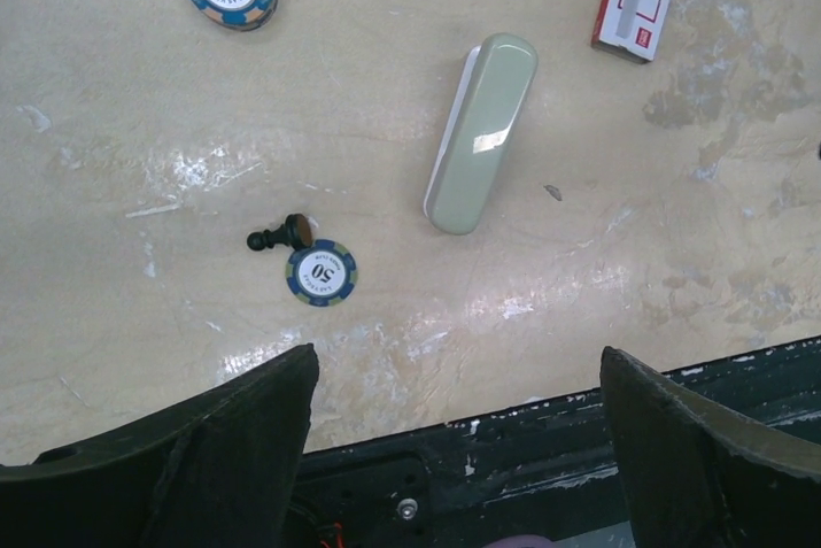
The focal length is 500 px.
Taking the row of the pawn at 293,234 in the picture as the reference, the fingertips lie below it.
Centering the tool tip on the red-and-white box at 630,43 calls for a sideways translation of 96 mm right.
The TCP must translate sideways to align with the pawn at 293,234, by 94 mm left.
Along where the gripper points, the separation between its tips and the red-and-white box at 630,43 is 218 mm.
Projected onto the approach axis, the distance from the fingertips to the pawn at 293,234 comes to 111 mm.
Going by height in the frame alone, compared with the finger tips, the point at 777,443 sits lower.
